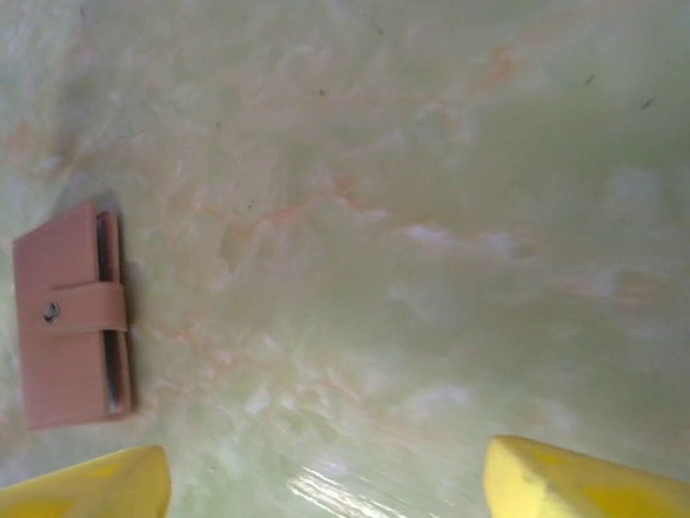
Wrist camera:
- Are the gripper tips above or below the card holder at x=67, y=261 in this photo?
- In the photo, the gripper tips are below the card holder at x=67, y=261.
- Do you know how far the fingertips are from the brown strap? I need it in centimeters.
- Looks like 15.7 cm.
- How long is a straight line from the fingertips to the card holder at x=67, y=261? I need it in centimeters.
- That's about 18.6 cm.
